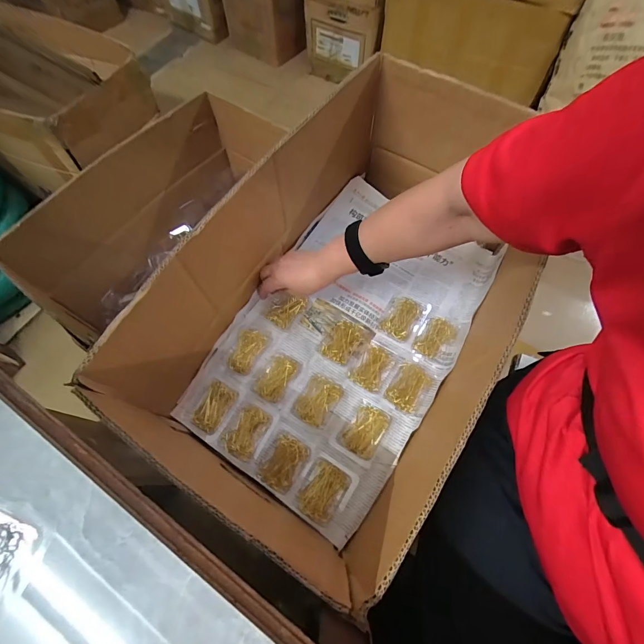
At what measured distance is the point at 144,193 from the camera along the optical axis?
909mm

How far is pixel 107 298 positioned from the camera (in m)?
0.891

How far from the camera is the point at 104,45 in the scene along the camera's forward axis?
103.7 cm

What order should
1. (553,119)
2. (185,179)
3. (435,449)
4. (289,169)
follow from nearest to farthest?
1. (553,119)
2. (435,449)
3. (289,169)
4. (185,179)

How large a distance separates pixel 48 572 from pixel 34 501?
43 mm

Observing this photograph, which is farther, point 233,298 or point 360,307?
point 360,307

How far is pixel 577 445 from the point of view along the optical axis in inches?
11.87

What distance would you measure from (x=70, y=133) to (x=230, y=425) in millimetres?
975

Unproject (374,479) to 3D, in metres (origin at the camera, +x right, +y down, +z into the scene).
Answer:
(0.074, 0.226, 0.494)

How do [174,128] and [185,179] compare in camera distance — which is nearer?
[174,128]

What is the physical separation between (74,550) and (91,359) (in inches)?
6.86

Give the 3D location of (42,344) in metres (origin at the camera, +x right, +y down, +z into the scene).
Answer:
(-0.957, 0.075, 1.180)

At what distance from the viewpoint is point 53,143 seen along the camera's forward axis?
86.3cm

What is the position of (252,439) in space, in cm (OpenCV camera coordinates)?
(-10.5, 17.8, 52.0)

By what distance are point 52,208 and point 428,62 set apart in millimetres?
1610

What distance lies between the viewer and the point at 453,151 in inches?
22.77

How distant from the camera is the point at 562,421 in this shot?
318 millimetres

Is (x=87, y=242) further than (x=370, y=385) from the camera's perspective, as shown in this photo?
Yes

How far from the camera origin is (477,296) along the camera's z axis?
0.614m

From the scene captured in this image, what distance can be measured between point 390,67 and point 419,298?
1.202ft

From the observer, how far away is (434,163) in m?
0.624

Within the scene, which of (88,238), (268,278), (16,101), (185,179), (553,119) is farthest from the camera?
(16,101)

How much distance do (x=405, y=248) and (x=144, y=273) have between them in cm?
84.5
